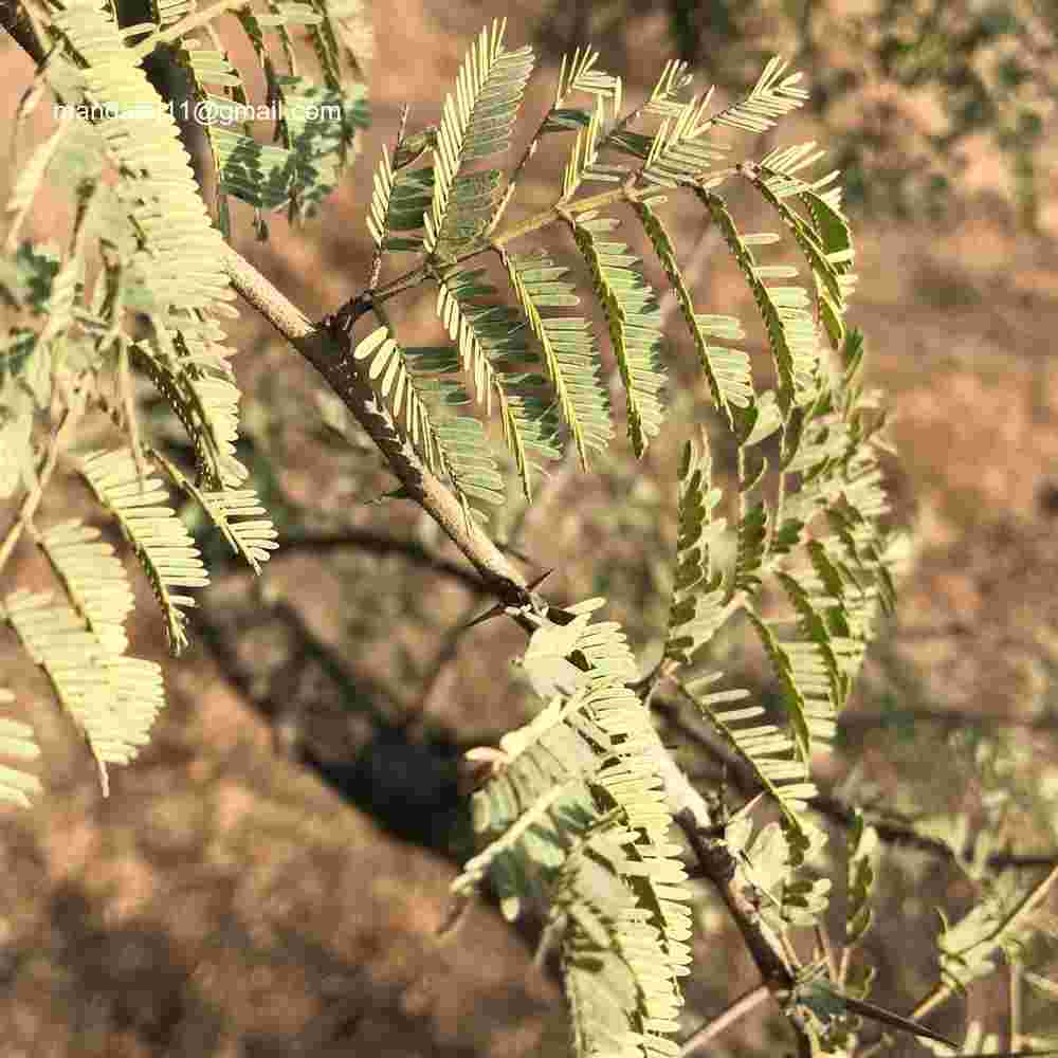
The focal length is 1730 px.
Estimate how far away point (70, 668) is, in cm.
19.0
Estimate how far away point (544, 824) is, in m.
0.20
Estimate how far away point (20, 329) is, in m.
0.18
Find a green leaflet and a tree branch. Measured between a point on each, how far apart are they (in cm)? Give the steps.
Green leaflet: pixel (626, 325), depth ≈ 21.8 cm
Tree branch: pixel (377, 425), depth ≈ 21.8 cm
Gap in the image plane ≈ 3.4 cm
Depth gap = 21.8 - 21.8 = 0.0 cm
Straight-line distance = √(gap in the image plane² + depth gap²) = √(3.4² + 0.0²) = 3.4 cm
